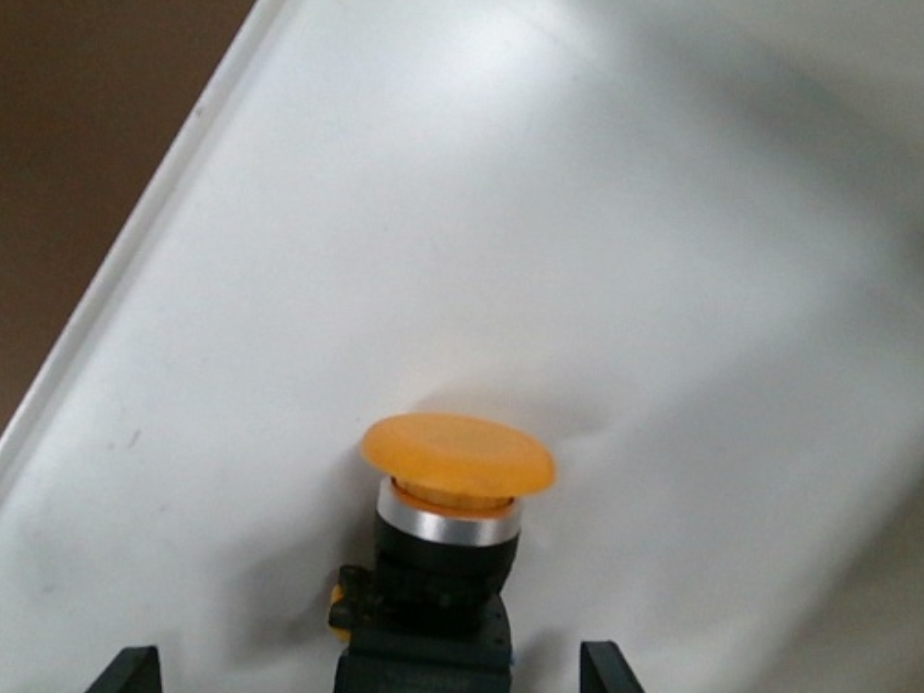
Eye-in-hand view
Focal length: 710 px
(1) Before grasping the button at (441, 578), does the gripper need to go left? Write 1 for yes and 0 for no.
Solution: 0
